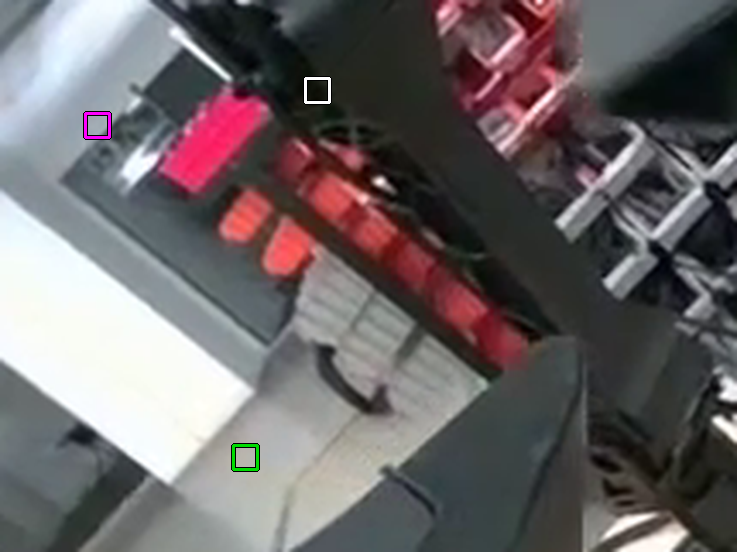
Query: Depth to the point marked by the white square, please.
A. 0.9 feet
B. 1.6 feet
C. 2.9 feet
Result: B
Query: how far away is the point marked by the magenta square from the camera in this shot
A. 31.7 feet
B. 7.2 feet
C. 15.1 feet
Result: C
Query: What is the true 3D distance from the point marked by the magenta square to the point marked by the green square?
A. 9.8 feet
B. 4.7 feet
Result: B
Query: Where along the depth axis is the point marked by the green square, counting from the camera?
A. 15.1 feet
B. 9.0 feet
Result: A
